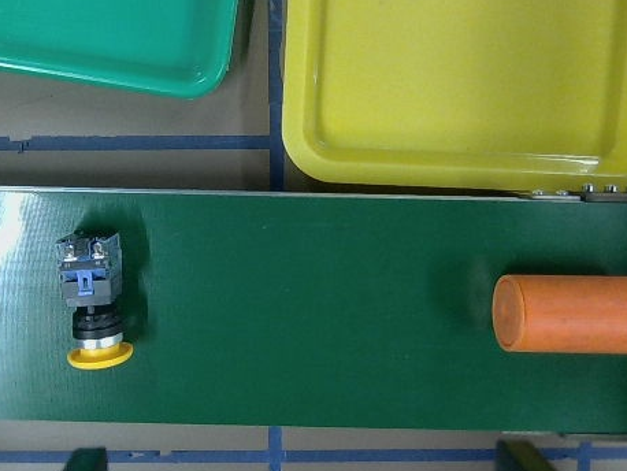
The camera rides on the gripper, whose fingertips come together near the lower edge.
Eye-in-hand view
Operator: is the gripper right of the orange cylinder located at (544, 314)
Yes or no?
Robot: no
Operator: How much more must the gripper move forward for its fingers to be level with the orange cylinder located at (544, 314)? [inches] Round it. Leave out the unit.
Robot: 8
